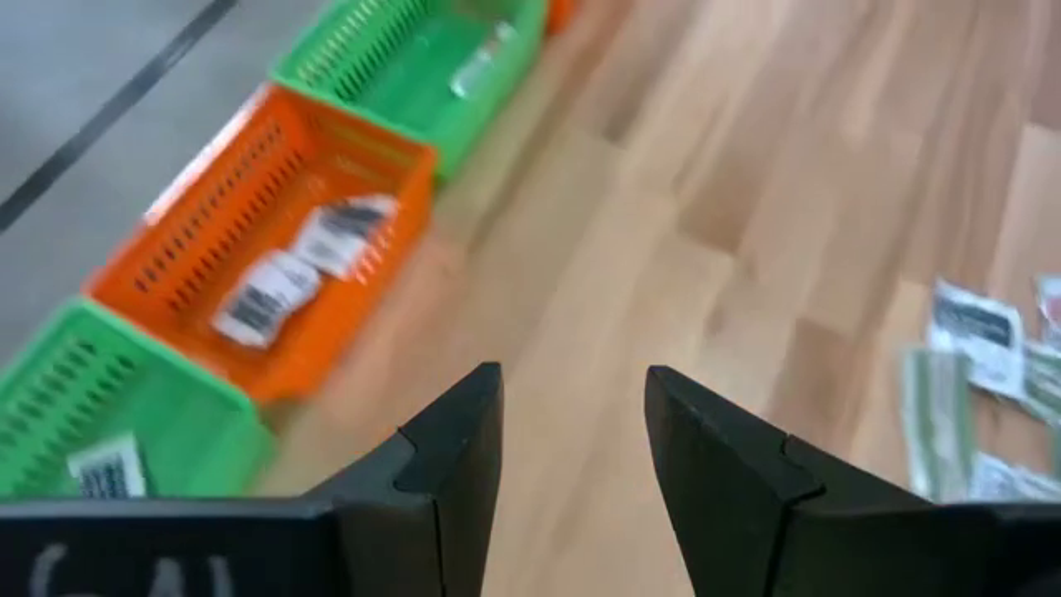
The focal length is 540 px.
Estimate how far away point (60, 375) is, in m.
0.25
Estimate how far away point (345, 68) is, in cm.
34.1
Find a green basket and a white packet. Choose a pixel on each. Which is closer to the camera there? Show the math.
Green basket: at (96, 387), depth ≈ 27.0 cm
White packet: at (282, 281), depth ≈ 30.4 cm
Compare the depths: 27.0 < 30.4
Closer: green basket
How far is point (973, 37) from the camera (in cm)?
36.7
